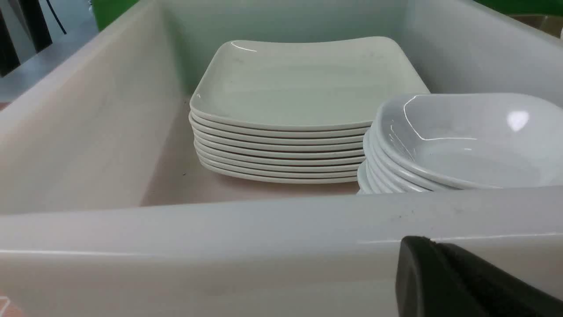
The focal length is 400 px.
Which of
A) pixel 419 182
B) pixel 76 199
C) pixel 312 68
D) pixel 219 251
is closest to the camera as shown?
pixel 219 251

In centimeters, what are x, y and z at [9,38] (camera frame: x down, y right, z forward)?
(-24.9, -54.6, 79.3)

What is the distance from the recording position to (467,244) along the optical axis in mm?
134

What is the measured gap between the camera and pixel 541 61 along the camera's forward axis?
12.33 inches

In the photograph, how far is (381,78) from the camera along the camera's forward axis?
1.498 ft

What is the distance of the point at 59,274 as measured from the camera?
0.457ft

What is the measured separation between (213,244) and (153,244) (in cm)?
2.0

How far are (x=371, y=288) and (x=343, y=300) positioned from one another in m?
0.012

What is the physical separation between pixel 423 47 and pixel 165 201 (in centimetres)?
38.1

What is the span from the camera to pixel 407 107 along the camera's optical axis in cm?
26.9

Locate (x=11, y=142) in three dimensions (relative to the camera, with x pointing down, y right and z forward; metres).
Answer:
(-0.011, -0.144, 0.211)

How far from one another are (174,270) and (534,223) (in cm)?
12.5

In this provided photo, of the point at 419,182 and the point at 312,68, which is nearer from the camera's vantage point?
the point at 419,182

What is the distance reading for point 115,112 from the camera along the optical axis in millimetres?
340

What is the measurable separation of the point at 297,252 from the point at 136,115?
0.988 ft

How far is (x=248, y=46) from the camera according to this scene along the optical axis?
517mm

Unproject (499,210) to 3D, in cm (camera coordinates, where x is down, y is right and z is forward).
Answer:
(1.7, 7.7, 14.3)

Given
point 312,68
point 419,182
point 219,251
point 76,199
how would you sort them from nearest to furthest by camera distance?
point 219,251, point 419,182, point 76,199, point 312,68

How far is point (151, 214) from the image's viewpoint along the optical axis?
0.146m

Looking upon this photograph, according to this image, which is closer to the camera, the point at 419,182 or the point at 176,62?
the point at 419,182

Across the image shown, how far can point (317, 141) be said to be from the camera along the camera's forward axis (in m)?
0.347

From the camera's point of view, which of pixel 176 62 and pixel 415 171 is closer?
pixel 415 171

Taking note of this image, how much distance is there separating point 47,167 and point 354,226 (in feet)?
0.649
